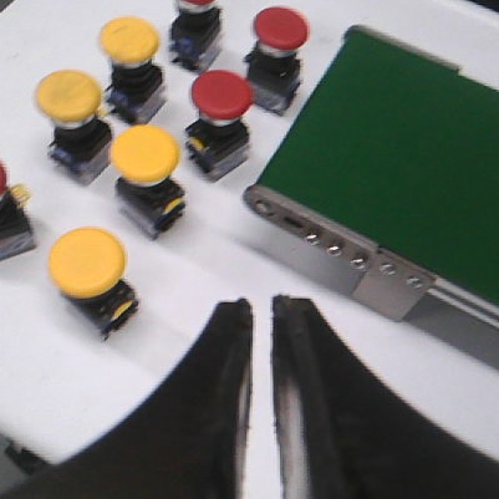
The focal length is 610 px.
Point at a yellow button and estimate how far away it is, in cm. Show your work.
Location: (87, 263)
Edges: (49, 263), (125, 263)
Size in the image = 125 - 49 = 76 px
Physical size ~ 3.6 cm
Depth = focal length * physical size / size in the image = 610 * 3.6 / 76 = 28.9 cm
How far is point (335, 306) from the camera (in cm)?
38.8
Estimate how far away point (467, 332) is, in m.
0.39
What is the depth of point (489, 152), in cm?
37.8
